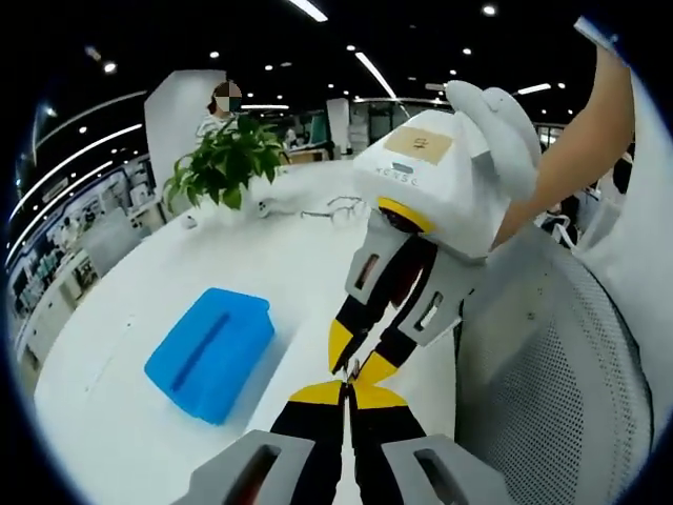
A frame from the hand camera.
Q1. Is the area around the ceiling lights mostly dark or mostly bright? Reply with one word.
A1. Dark

Q2. Which has the lower depth value, the potted plant @ (226,159) or pixel (231,442)?
A2. pixel (231,442)

Q3. If I drew a straight line from the potted plant @ (226,159) to the spot @ (211,351), how long would it be? (in millimeters) Roughly is fine.
A3. 457

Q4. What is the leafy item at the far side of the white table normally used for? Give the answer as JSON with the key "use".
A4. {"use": "decoration"}

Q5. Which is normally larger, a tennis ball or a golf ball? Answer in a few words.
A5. A tennis ball

Q6. What is the direct line distance between pixel (187,216) and pixel (419,182)? (in millimeters) Roughly is fine.
A6. 906

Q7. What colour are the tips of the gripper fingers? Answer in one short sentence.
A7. The fingertips are yellow.

